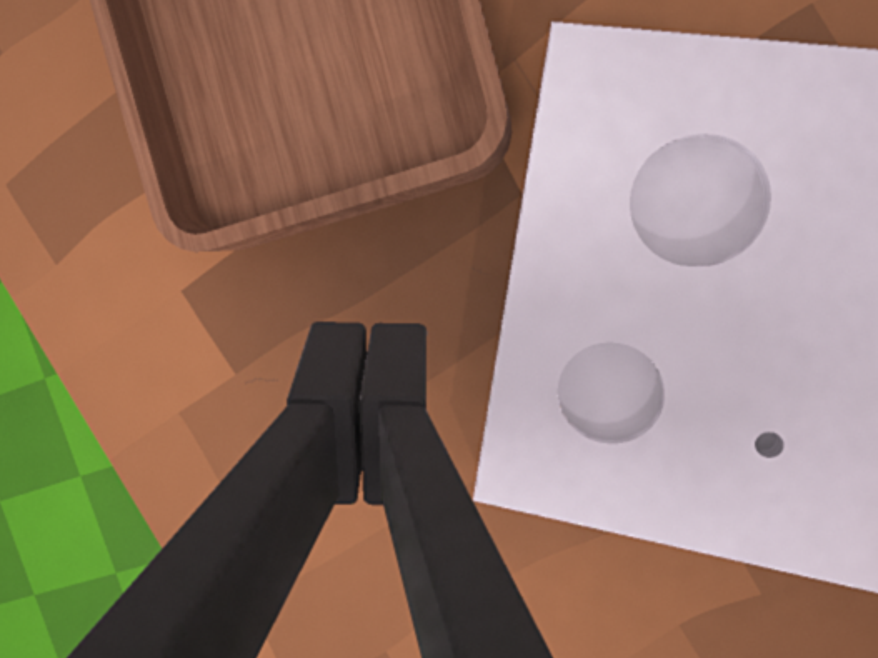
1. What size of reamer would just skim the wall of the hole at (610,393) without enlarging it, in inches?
0.9
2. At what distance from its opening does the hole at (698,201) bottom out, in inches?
0.2
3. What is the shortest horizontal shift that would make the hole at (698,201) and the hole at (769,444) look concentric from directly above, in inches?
2.1
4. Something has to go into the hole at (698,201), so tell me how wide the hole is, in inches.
1.1
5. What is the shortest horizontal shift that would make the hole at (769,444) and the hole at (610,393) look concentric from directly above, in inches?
1.4
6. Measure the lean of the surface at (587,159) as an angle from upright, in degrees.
90
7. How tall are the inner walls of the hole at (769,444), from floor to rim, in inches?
0.2
